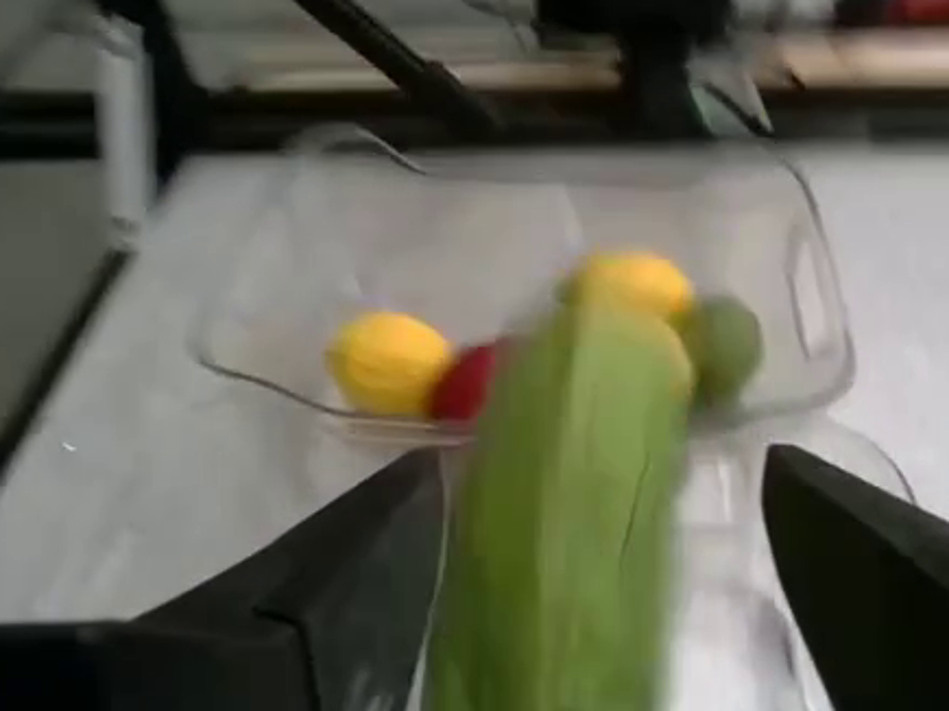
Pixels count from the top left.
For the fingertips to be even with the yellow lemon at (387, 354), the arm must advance 21.8 cm.
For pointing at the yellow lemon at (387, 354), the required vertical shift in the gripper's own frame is down.
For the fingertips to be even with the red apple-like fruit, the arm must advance 20.2 cm.
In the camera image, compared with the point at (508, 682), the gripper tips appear higher.
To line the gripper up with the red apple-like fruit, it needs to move 4.4 cm left.
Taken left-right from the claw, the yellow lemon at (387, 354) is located 7.9 cm left.
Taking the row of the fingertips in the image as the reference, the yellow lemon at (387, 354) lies above it.
